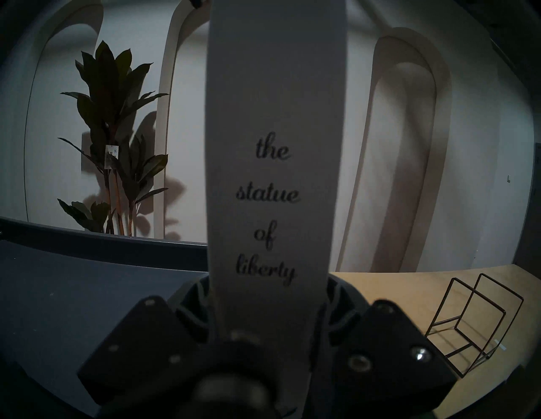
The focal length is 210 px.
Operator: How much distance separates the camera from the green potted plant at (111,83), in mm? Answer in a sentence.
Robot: Along the camera's viewing axis, the green potted plant at (111,83) is 810 mm out.
